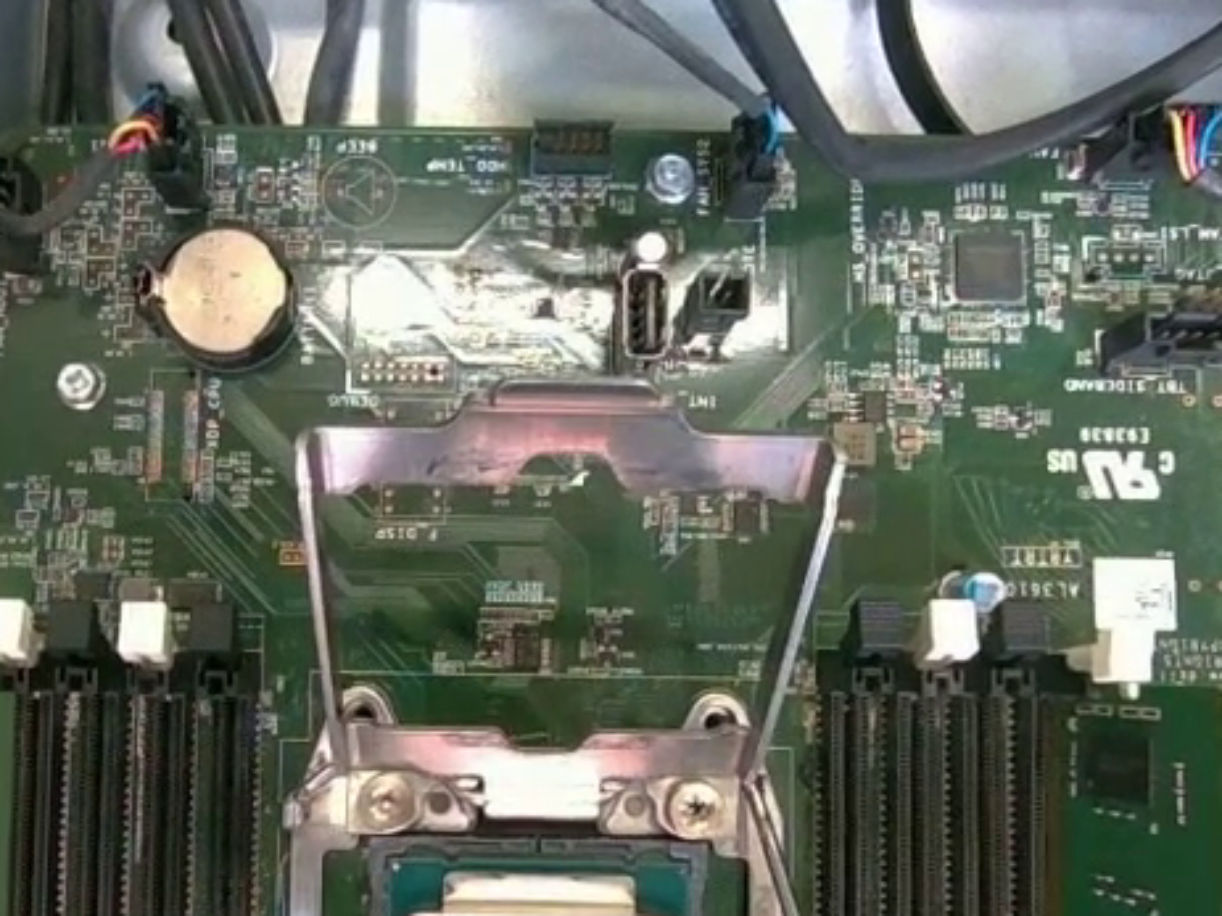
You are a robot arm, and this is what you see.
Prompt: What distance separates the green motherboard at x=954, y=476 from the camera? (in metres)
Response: around 0.166 metres

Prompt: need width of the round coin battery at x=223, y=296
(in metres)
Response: around 0.023 metres

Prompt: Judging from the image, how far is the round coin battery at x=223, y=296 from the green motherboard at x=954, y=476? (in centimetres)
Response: around 11.9 centimetres

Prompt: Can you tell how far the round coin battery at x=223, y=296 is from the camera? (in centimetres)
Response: around 16.3 centimetres

